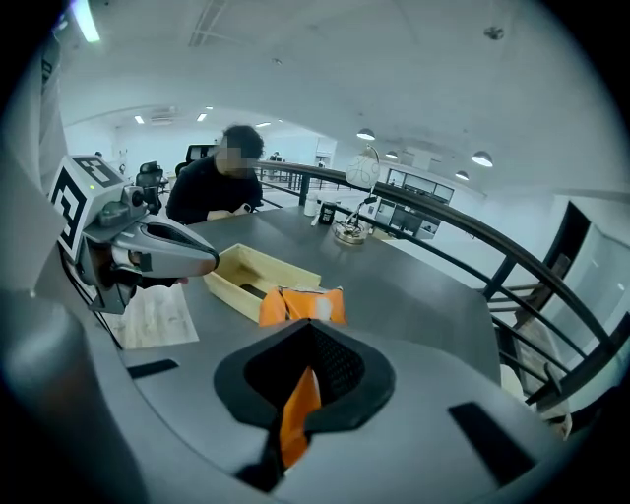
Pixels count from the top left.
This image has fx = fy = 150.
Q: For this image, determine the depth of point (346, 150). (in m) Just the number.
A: 5.068
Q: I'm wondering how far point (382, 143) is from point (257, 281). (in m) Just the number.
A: 6.069
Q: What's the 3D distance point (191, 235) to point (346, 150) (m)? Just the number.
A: 6.361
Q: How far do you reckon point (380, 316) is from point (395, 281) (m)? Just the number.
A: 0.180
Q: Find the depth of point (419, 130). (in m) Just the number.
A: 3.031
